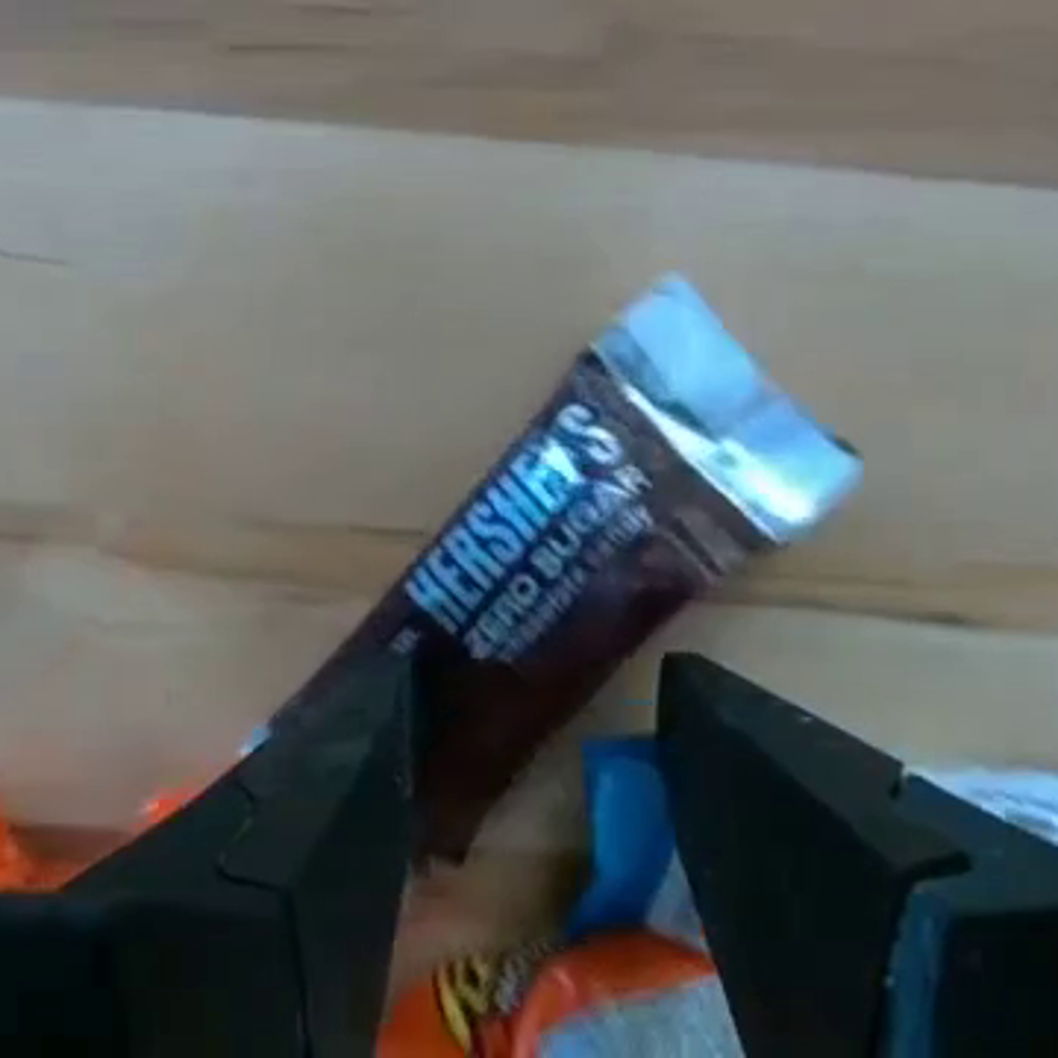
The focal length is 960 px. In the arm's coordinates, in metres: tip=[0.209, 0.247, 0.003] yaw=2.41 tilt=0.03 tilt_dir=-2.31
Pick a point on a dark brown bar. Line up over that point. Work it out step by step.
Dark brown bar: pixel (574, 601)
Spot straight below the gripper: (554, 694)
Gap right in the picture ~ 0.001 m
Gap up in the picture ~ 0.013 m
Picture right, in the arm's axes = (cos(yaw), sin(yaw)) = (cos(2.41), sin(2.41)) = (-0.744, 0.668)
Picture up, in the arm's axes = (-sin(yaw), cos(yaw)) = (-0.668, -0.744)
Move = gap right * picture right + gap up * picture up = 0.001 * (-0.744, 0.668) + 0.013 * (-0.668, -0.744) = (-0.009, -0.009) m
Goal = tip + move = (0.209, 0.247) + (-0.009, -0.009) = (0.200, 0.238) m
Length of the move = sqrt((-0.009)**2 + (-0.009)**2) = 0.013 m
Lined up to begin with (within 0.02 m)? 0.013 < 0.02, so yes
